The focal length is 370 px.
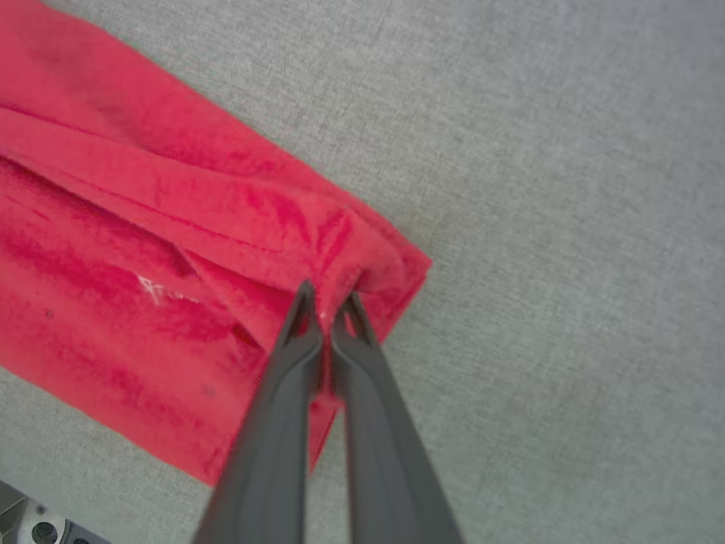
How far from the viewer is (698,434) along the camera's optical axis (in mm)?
161

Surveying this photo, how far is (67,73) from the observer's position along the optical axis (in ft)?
0.432

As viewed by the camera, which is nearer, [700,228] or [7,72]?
[7,72]

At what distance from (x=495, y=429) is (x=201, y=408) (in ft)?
0.384

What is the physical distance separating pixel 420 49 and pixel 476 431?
15.2 centimetres

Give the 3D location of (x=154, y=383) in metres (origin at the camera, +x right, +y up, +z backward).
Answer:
(-0.083, -0.044, -0.139)

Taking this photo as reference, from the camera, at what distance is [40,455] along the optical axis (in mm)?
148

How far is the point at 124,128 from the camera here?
0.442 feet

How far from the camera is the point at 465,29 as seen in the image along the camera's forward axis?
0.148 meters

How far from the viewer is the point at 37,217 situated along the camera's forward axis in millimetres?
131

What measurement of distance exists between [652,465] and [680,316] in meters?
0.062

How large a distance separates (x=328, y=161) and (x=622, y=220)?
11.8 cm

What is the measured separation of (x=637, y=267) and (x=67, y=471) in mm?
256

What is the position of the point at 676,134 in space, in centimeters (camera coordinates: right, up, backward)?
(12.6, 5.6, -15.8)

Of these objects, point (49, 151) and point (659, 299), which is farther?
point (659, 299)

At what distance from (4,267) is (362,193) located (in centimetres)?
14.7

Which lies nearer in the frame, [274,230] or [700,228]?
[274,230]

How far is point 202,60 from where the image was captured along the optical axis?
138 mm

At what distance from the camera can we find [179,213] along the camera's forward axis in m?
0.132

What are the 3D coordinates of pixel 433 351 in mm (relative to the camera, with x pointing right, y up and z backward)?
(27, -31, -150)

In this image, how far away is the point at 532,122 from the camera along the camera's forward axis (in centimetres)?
15.2
